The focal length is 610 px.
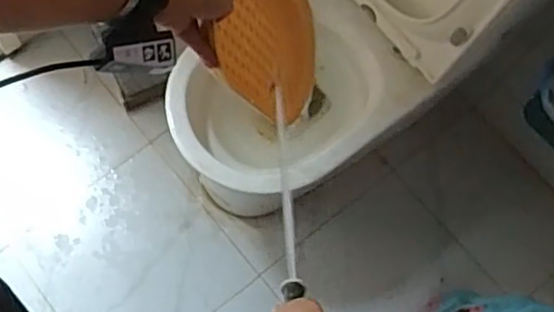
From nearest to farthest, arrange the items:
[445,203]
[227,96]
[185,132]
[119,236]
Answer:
1. [185,132]
2. [227,96]
3. [119,236]
4. [445,203]

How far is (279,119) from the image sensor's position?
84.8cm

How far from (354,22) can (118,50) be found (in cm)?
73.5

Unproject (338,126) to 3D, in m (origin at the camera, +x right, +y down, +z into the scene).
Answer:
(0.111, -0.052, 1.165)

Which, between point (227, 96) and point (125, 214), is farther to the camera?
point (125, 214)

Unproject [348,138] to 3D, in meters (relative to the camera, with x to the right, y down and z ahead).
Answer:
(0.116, -0.027, 1.056)

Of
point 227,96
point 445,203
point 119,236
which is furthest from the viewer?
point 445,203

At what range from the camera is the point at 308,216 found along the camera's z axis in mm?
1406

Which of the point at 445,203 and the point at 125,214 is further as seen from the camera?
the point at 445,203

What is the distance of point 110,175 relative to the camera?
1.38 meters

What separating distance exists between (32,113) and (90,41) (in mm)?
215

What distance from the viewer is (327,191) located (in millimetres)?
1446

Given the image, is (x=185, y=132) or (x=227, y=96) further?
(x=227, y=96)

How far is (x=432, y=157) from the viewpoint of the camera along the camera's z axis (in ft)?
4.95

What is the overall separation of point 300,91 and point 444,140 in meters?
0.72

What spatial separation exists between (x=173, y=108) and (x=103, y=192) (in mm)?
415

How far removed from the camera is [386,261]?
55.64 inches

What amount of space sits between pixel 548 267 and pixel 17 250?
1.19 m

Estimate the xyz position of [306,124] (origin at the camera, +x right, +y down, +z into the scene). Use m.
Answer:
(0.055, -0.061, 1.241)

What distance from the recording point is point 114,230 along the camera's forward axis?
4.386ft

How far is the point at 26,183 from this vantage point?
53.38 inches

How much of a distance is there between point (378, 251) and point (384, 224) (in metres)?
0.07

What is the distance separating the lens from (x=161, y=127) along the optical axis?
143.8 centimetres
